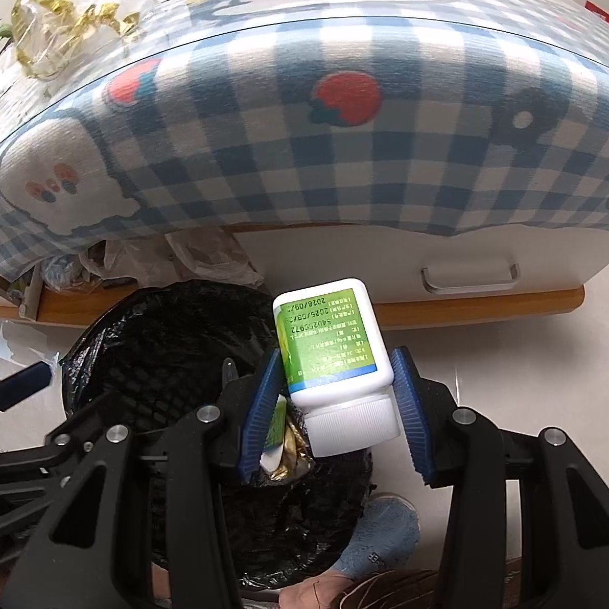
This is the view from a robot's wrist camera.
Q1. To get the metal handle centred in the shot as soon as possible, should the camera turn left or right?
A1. right

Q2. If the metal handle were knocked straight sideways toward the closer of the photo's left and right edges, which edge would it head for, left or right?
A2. right

